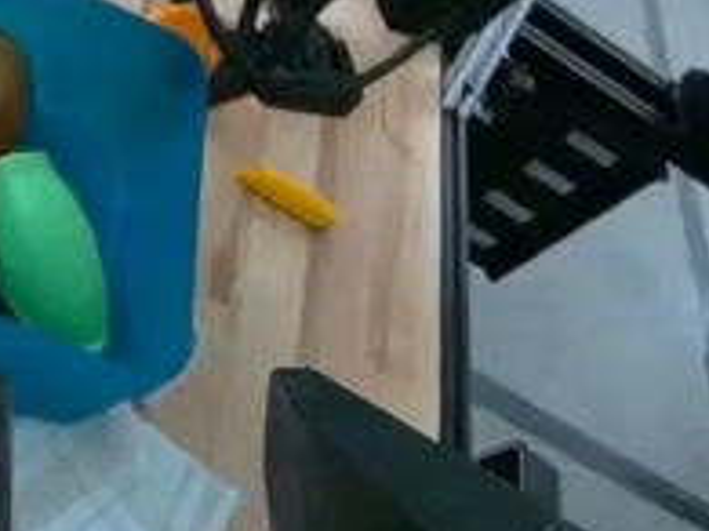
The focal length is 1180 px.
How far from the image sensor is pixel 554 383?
2.509 metres

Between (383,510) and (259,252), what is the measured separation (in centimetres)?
56.9

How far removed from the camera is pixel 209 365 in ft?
1.894

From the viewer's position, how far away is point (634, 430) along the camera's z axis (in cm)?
260.2

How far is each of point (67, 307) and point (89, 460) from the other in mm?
69

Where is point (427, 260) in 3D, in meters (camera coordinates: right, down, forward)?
(0.040, -0.004, 0.750)

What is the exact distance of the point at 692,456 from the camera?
2.698 metres

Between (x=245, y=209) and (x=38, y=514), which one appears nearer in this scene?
(x=38, y=514)

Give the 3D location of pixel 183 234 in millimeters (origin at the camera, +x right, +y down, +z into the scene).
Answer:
(-71, -13, 486)

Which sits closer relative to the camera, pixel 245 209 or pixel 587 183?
pixel 245 209

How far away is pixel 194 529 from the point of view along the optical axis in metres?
0.510

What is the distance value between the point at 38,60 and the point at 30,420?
171mm

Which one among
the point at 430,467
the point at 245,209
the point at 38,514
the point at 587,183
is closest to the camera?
the point at 430,467

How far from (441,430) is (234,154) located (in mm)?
189

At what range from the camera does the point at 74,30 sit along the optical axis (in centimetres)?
52.5

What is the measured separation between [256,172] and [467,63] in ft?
0.904

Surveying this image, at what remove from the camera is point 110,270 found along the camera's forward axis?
0.513 m

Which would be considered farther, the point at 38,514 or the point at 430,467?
the point at 38,514

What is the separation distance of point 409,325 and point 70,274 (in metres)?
0.277

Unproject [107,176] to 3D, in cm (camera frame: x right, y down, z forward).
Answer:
(-11.6, -4.2, 54.9)

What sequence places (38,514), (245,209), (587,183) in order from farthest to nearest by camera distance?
(587,183)
(245,209)
(38,514)

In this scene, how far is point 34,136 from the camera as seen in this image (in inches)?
21.40

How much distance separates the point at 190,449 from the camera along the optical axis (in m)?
0.542
